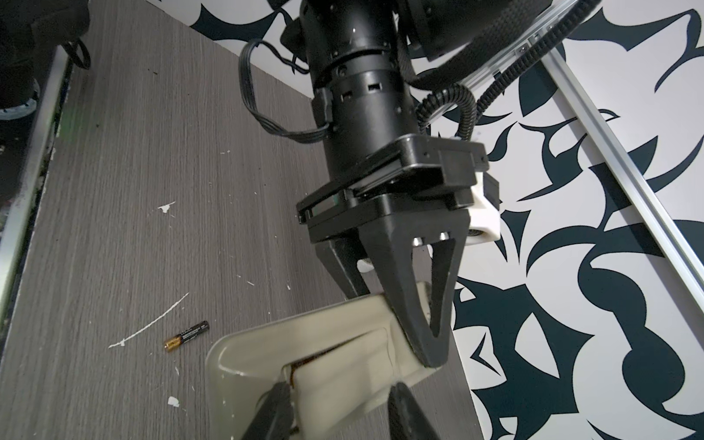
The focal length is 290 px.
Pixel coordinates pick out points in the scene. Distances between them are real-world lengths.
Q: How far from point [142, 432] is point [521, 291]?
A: approximately 26.7 in
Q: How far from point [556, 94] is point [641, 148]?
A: approximately 7.5 in
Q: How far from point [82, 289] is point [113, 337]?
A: approximately 1.9 in
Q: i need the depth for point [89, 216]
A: approximately 11.0 in
